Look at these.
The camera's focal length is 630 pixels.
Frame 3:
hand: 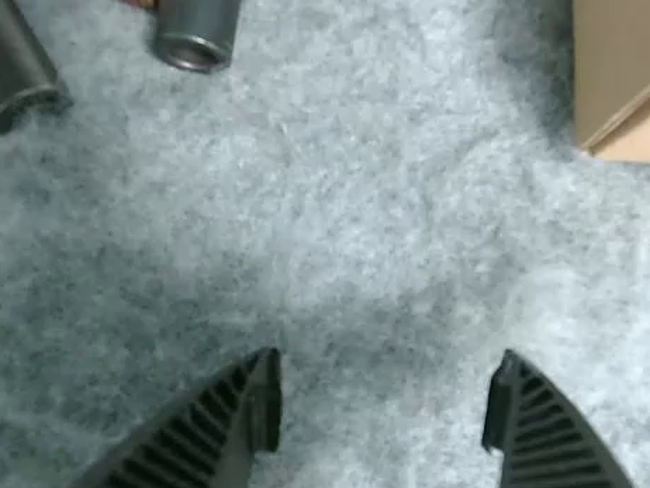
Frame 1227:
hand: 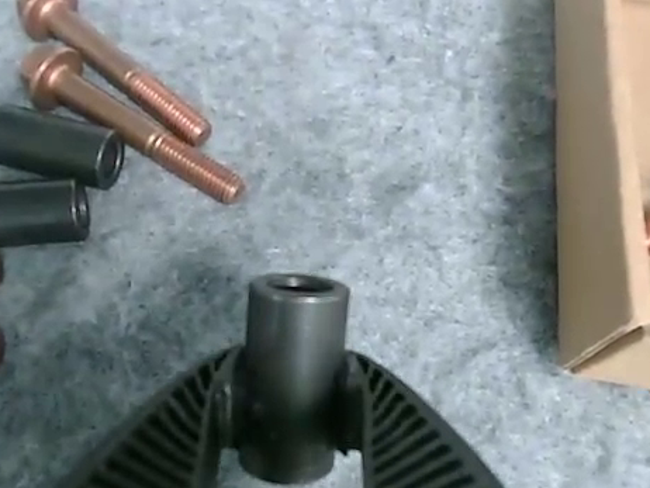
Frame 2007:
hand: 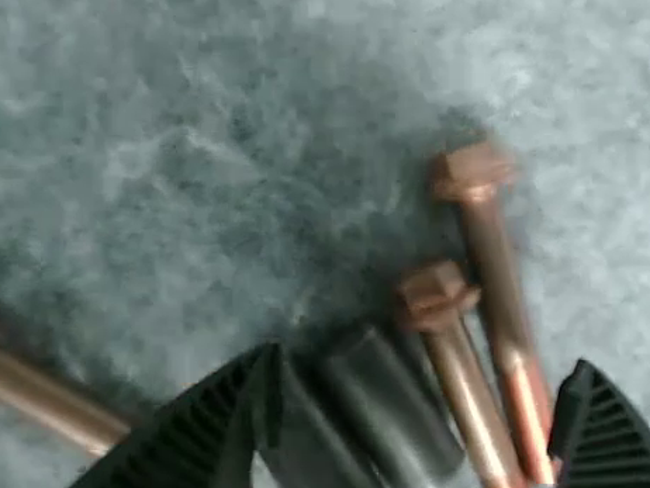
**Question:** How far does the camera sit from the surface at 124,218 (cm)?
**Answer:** Roughly 12.8 cm

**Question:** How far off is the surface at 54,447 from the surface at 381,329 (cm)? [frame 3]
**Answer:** Roughly 7.1 cm

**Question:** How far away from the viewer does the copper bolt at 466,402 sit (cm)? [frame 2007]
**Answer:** Roughly 12.8 cm

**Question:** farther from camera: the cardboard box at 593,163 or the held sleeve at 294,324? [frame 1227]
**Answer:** The cardboard box

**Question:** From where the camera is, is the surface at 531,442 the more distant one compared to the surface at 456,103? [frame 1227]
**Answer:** No

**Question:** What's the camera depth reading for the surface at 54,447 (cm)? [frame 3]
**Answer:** Roughly 12.9 cm

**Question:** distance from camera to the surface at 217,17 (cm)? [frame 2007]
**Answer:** Roughly 13.1 cm

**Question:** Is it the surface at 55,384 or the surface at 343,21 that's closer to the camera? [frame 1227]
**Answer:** The surface at 55,384

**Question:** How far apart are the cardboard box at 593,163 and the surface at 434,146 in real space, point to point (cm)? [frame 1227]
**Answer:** Roughly 4.9 cm

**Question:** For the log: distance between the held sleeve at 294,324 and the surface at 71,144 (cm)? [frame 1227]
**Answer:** Roughly 9.3 cm

